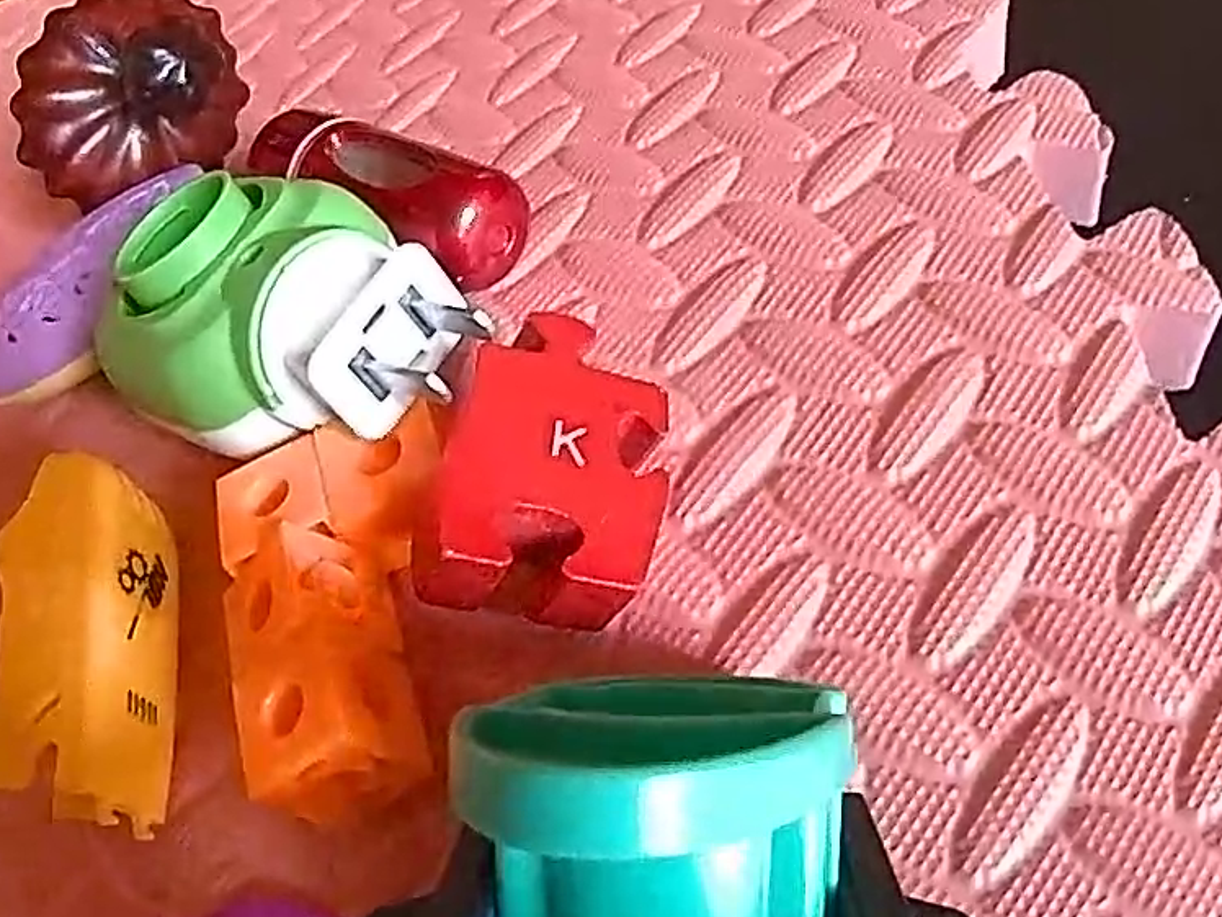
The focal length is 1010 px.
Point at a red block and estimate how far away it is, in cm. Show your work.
Pixel: (546, 507)
Endpoints: (446, 445), (665, 507)
Size in pixels = √((665 - 446)² + (507 - 445)²) = 228 px
True size ≈ 3.1 cm
Distance = focal length × true size / size in pixels = 1010 × 3.1 / 228 = 13.7 cm
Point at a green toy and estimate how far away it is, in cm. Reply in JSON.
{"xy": [665, 824], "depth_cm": 8.1}
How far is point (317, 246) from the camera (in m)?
0.146
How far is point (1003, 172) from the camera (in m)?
0.178
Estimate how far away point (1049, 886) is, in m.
0.119
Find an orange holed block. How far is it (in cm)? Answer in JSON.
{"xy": [329, 728], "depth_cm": 12.6}
